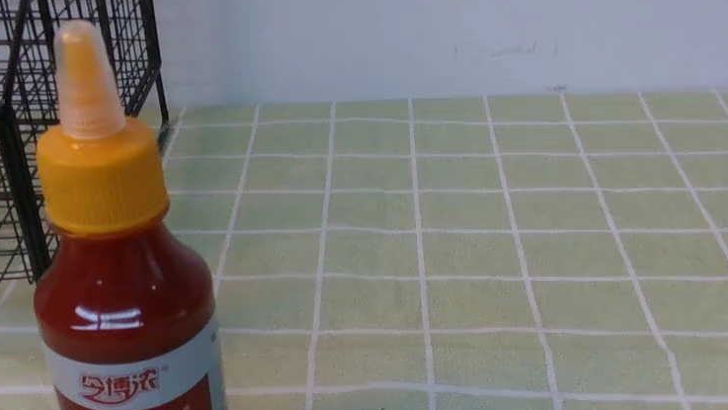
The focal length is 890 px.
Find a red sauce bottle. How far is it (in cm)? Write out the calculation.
Position in the image: (122, 297)
Opposite edges: (36, 313), (207, 270)
Size in the image = sqrt((207 - 36)**2 + (313 - 270)**2) = 176 px
Actual size ~ 5.0 cm
Depth = focal length * actual size / size in the image = 890 * 5.0 / 176 = 25.3 cm
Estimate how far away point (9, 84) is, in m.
0.320
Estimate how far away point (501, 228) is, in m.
0.480
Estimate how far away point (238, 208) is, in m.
0.504
